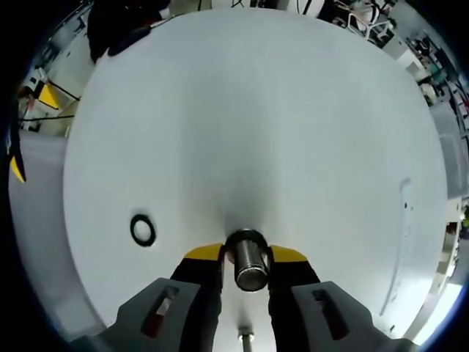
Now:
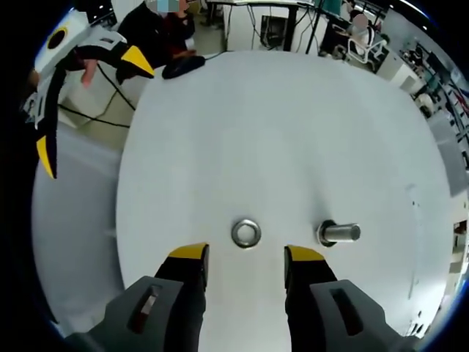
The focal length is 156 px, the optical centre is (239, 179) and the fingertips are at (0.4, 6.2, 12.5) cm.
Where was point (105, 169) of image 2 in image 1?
[56, 160]
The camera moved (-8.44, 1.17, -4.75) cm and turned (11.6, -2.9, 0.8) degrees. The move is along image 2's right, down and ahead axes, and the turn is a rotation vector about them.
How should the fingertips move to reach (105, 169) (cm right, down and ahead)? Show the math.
In image 1: (56, 160)
Lens distortion: too large to triangulate
Depth by eye ≈ 20.2 cm
Right of the camera ≈ -24.0 cm
Down from the camera ≈ -1.8 cm
Offset = (right, down, depth) - fingertips = (-24.0, -1.8, 20.2) - (0.4, 6.2, 12.5) = (-24.4, -8.0, 7.7) cm
If I closed now, would that point be between the fingertips? no
